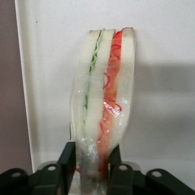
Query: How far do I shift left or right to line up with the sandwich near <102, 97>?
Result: The left/right displacement of the sandwich near <102, 97> relative to the tool tip is 0.8 centimetres right.
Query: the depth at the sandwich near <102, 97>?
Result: In camera coordinates, the sandwich near <102, 97> has a depth of 14.6 centimetres.
